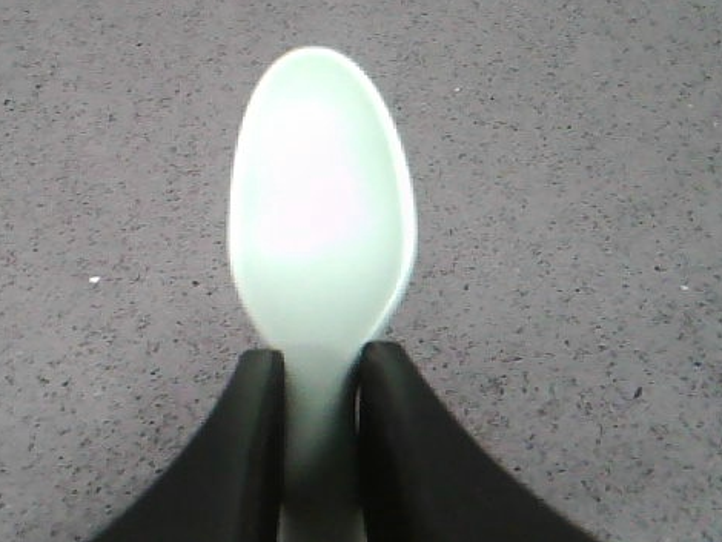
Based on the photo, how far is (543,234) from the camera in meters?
0.392

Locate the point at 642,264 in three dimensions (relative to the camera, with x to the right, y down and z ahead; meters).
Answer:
(0.139, -0.004, 0.388)

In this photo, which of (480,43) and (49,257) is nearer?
(49,257)

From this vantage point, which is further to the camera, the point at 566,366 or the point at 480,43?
the point at 480,43

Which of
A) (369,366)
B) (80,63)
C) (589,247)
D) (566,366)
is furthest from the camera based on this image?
(80,63)

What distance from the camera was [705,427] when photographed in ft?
1.153

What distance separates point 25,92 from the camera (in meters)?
0.406

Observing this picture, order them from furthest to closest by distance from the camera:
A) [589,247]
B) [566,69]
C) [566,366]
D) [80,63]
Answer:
[566,69] > [80,63] > [589,247] > [566,366]

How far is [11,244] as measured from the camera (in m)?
0.362

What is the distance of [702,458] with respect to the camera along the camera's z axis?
34.5 centimetres

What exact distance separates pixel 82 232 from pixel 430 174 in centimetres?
18.2

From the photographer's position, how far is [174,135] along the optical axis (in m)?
0.401

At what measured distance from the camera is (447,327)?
0.363m

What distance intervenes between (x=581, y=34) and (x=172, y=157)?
259mm

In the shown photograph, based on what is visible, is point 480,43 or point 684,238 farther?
point 480,43

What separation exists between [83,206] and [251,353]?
0.294 metres

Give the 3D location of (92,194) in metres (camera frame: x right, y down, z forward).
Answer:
(-0.137, -0.039, 0.380)

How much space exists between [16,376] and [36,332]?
22 millimetres

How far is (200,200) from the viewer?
1.259 feet

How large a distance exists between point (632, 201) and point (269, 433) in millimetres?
353

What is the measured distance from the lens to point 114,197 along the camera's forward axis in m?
0.380

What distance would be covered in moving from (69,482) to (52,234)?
12.1 cm

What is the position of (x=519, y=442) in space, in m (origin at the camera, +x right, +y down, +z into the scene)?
(0.068, 0.074, 0.341)
